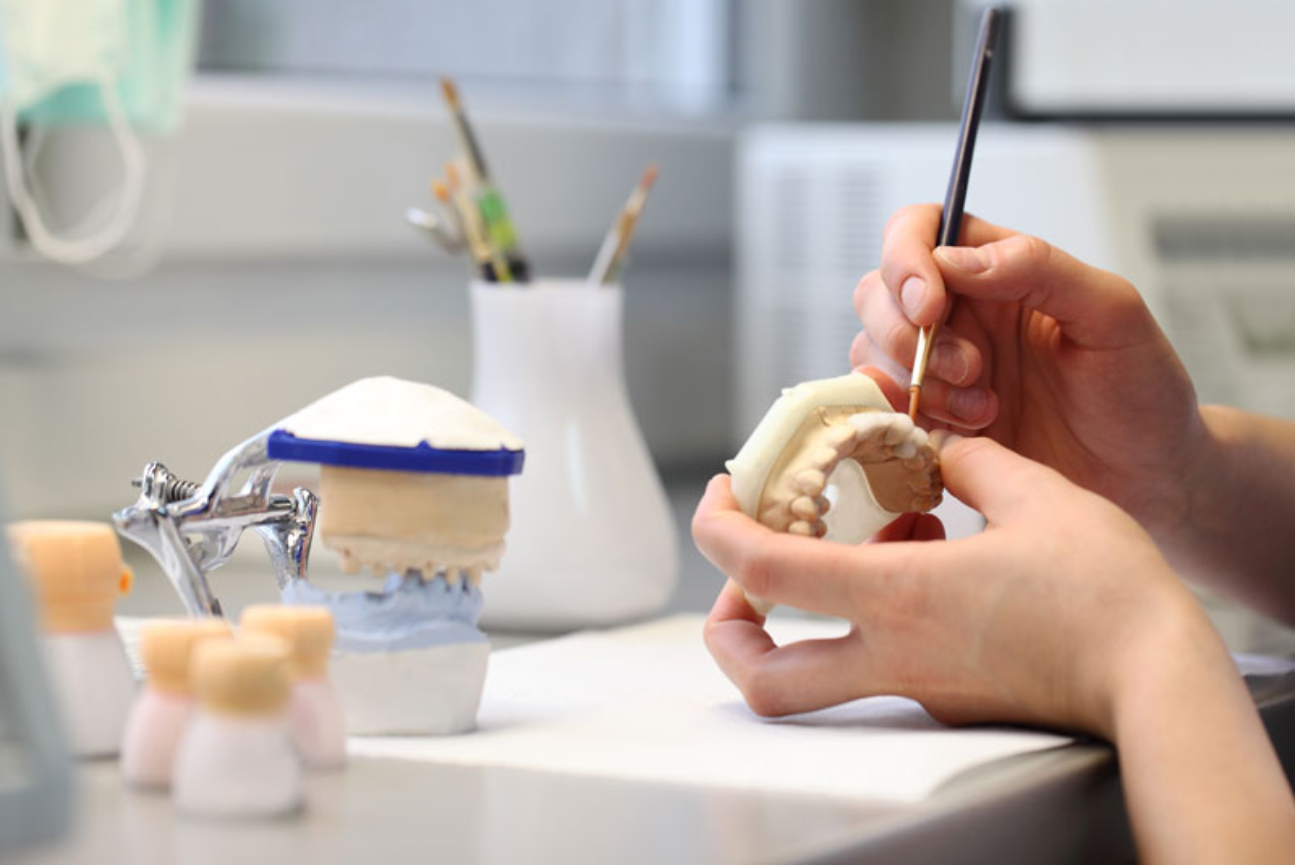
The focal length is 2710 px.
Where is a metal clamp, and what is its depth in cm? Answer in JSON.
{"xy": [219, 522], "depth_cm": 86.8}
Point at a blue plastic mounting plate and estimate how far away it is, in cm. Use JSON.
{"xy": [394, 455], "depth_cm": 80.2}
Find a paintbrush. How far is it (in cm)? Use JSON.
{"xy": [484, 188], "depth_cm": 122.3}
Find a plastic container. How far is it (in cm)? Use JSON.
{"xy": [570, 462], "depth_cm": 113.8}
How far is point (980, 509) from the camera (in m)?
0.878
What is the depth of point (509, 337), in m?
1.155
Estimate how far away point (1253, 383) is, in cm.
151.2
